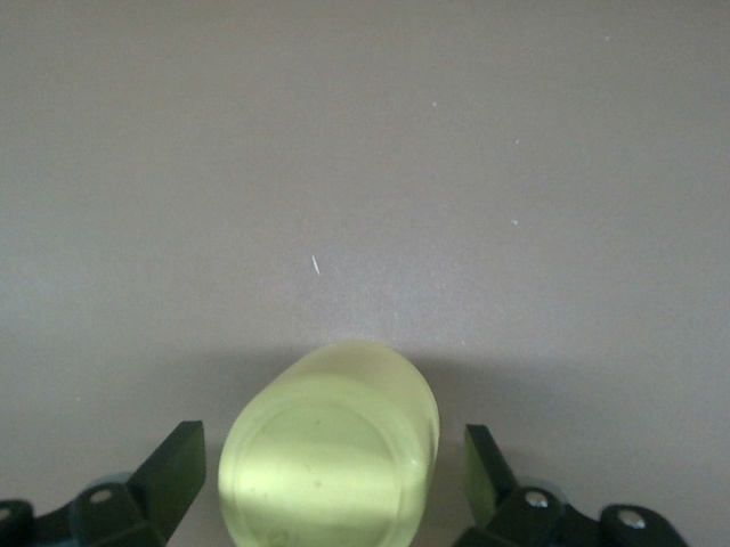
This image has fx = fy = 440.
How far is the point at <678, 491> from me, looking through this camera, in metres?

It's roughly 0.18 m from the lens.

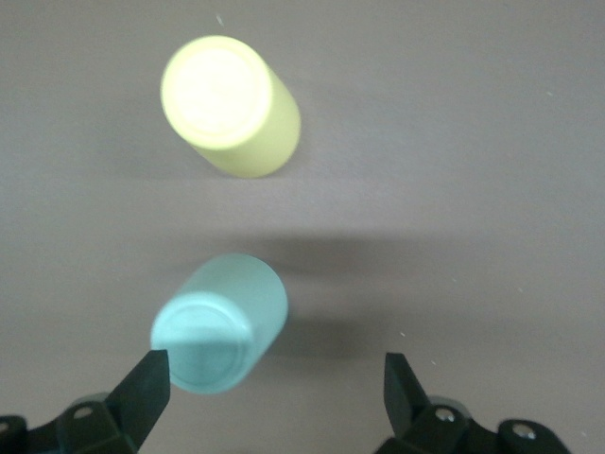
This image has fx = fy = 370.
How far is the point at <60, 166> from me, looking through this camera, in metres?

It's roughly 0.27 m from the lens.

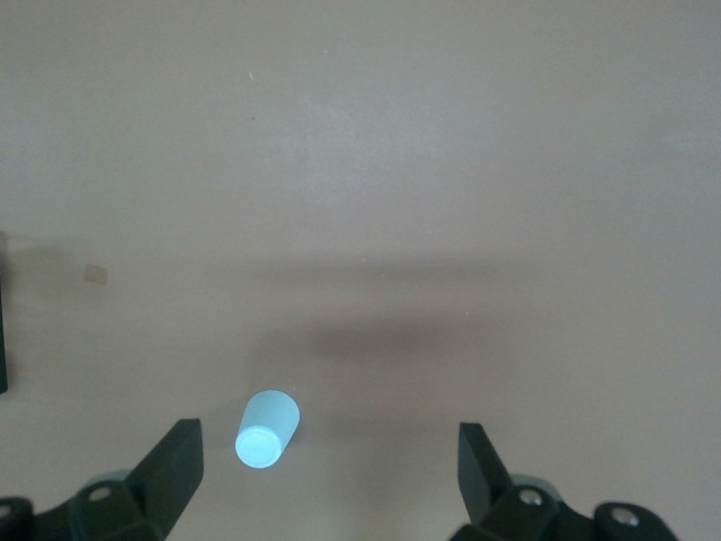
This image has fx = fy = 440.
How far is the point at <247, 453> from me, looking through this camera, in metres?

It's roughly 0.53 m from the lens.

